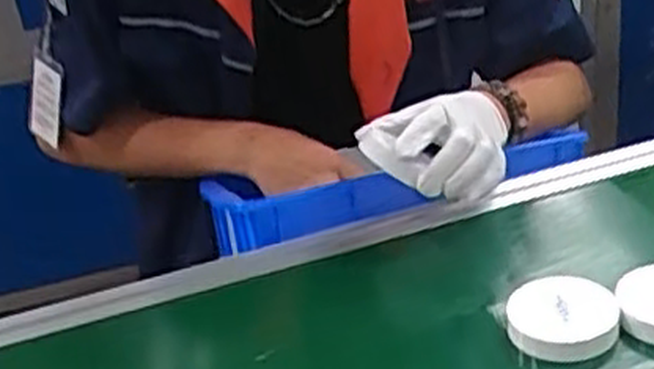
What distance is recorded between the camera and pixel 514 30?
959mm

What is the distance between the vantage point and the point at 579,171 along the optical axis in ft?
2.88

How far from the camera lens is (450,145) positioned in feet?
2.54

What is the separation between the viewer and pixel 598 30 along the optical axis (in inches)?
54.34

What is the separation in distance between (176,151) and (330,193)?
0.766 ft

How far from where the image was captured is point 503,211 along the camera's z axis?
33.29 inches

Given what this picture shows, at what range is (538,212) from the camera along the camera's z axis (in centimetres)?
84.5

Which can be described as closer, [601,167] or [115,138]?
[601,167]

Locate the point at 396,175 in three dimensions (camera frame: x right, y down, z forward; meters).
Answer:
(0.058, -0.008, 0.782)

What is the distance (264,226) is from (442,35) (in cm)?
32.1

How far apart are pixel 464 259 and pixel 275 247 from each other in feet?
0.55

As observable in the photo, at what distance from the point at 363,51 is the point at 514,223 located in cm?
25.8

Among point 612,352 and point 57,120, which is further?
point 57,120

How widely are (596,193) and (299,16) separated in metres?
0.35

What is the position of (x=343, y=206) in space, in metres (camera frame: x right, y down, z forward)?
(0.015, 0.019, 0.833)

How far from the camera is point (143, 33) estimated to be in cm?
99.9

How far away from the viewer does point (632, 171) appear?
0.87 meters

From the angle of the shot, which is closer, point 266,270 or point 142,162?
point 266,270

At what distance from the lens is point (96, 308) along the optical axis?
0.78m

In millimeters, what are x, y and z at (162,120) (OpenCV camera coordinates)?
(-174, -68, 1022)

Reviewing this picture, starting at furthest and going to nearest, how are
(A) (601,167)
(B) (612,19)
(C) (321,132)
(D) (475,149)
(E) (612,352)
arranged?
(B) (612,19) > (C) (321,132) > (A) (601,167) > (D) (475,149) > (E) (612,352)

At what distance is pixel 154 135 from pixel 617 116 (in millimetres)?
744

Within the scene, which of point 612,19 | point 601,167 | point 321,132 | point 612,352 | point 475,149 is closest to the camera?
point 612,352
